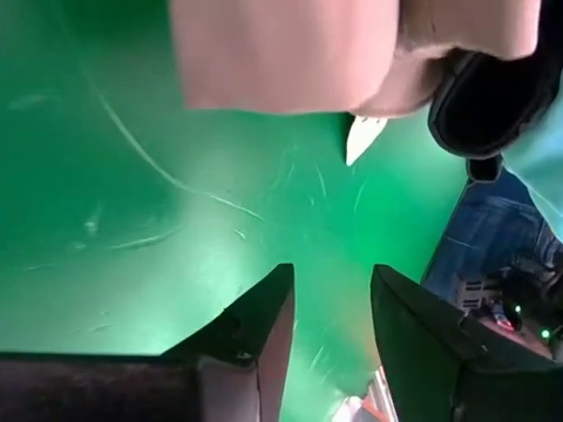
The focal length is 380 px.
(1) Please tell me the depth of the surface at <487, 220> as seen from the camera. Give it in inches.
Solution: That's 12.2 inches.
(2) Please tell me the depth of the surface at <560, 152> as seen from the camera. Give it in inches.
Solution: That's 4.0 inches.
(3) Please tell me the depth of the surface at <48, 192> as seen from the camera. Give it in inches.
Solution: That's 3.0 inches.
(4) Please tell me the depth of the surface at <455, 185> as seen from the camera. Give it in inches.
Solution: That's 11.5 inches.
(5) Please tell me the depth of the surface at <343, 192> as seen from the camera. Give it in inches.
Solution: That's 6.5 inches.
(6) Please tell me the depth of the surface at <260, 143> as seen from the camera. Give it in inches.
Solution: That's 4.6 inches.
